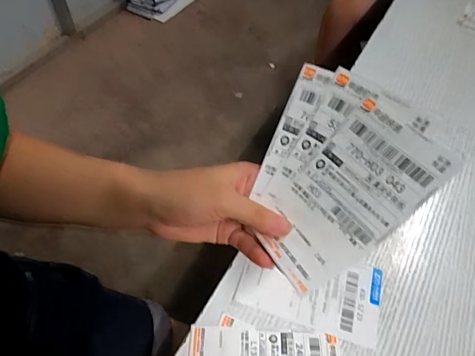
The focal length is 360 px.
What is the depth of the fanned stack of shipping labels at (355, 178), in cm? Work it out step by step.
Edges: (287, 278), (446, 129)
Real size ≈ 15.0 cm
Apparent size = √((446 - 287)² + (278 - 129)²) = 218 px
Distance = focal length × real size / apparent size = 360 × 15.0 / 218 = 24.8 cm
